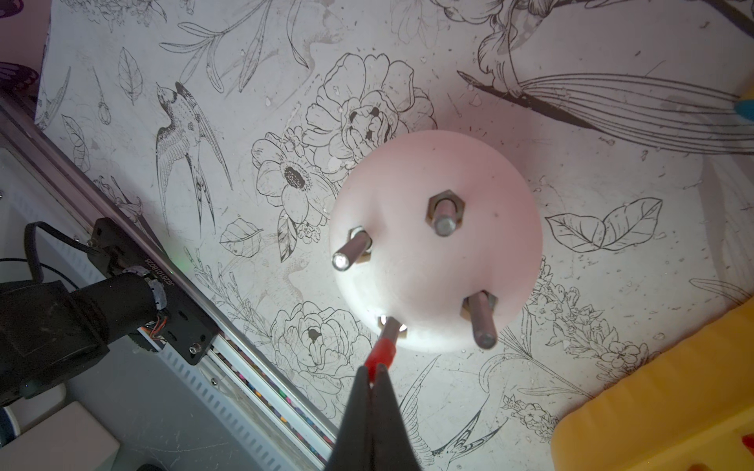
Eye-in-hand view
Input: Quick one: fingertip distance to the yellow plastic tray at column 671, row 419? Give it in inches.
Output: 7.5 in
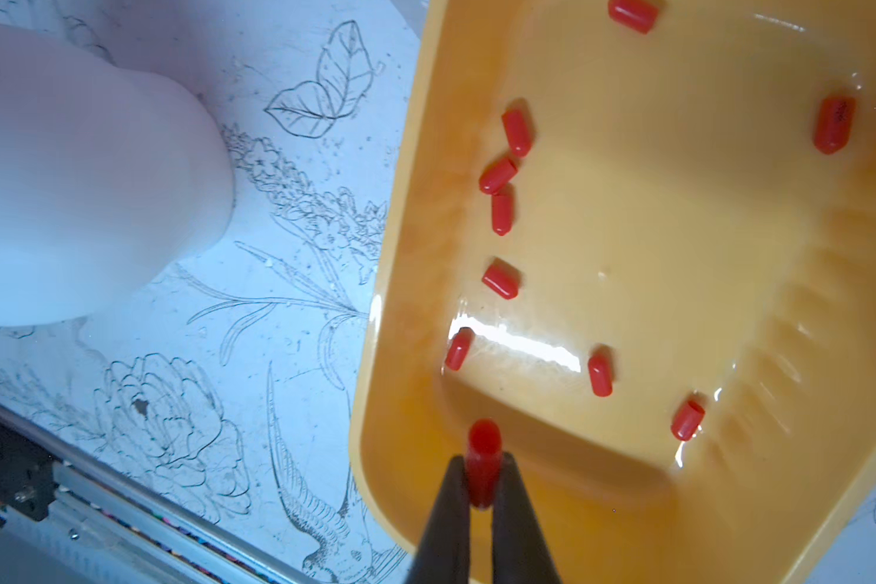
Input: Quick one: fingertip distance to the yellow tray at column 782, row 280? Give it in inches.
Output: 6.0 in
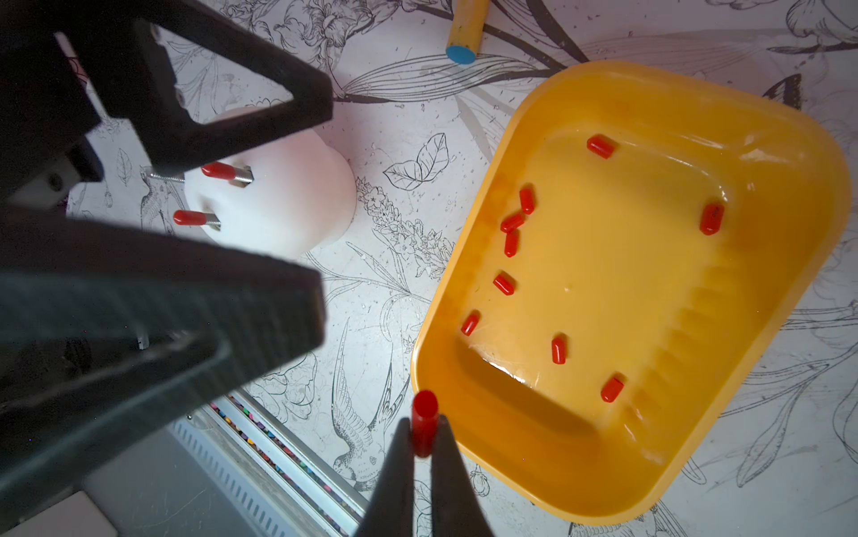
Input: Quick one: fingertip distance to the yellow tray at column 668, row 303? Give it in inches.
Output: 8.5 in
